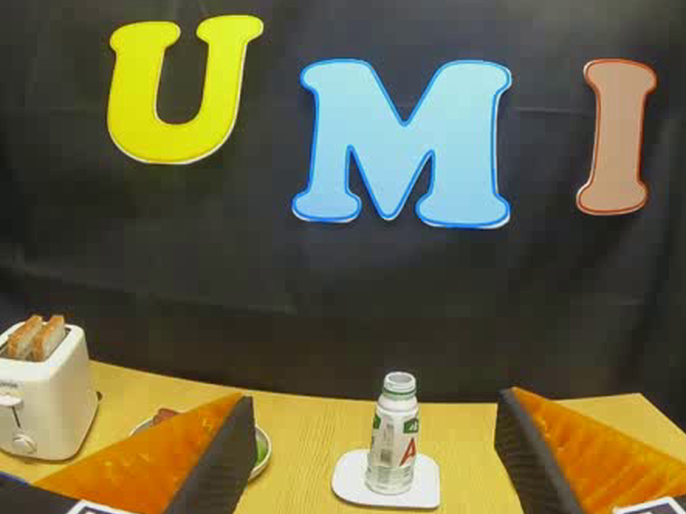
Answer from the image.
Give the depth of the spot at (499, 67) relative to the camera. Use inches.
~30 inches
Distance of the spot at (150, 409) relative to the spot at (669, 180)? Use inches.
~40 inches
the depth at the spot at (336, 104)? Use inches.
~32 inches
